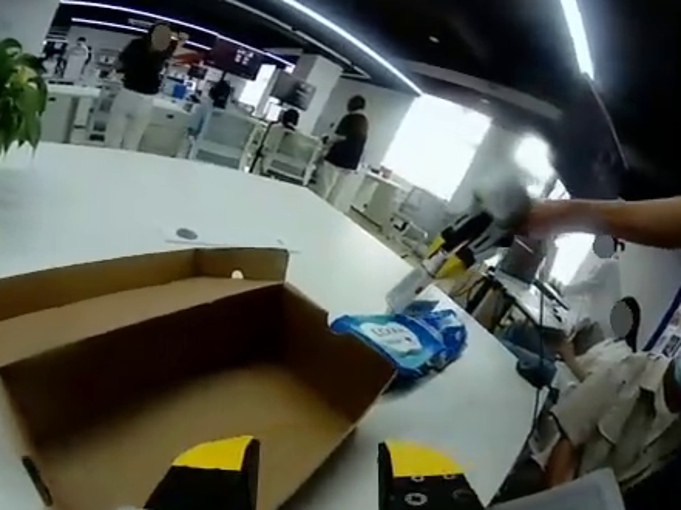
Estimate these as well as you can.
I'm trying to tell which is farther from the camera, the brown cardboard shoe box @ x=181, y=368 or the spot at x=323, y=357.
the spot at x=323, y=357

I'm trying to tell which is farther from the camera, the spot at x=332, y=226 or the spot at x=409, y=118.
the spot at x=409, y=118

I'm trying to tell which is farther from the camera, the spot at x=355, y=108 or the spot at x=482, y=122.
the spot at x=482, y=122

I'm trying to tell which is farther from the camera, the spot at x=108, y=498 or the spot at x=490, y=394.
the spot at x=490, y=394

